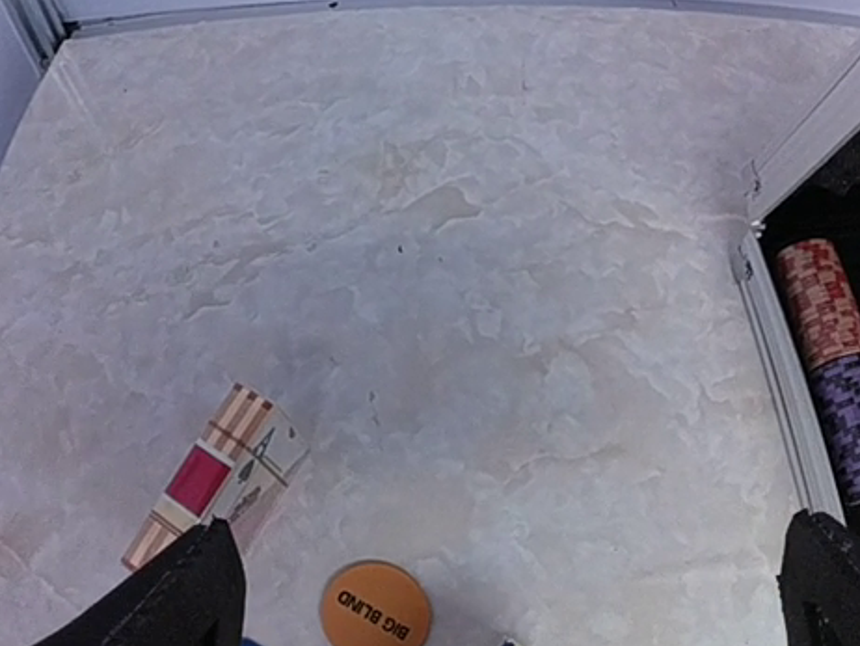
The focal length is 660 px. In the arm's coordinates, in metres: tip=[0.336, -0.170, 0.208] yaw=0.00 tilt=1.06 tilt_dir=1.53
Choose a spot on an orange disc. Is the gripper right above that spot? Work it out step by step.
Orange disc: pixel (376, 611)
Going straight down, the gripper lands at: (480, 612)
Error right in the picture: about -0.046 m
Error up in the picture: about -0.001 m
Picture right, in the arm's axes = (cos(yaw), sin(yaw)) = (cos(0.00), sin(0.00)) = (1.000, 0.000)
Picture up, in the arm's axes = (-sin(yaw), cos(yaw)) = (0.000, 1.000)
Move = error right * picture right + error up * picture up = -0.046 * (1.000, 0.000) + (-0.001) * (0.000, 1.000) = (-0.046, -0.001) m
New position = tip + move = (0.336, -0.170) + (-0.046, -0.001) = (0.290, -0.171) m
Distance to move = sqrt((-0.046)^2 + (-0.001)^2) = 0.046 m
Lined up (within 0.02 m)? 0.046 >= 0.02, so no
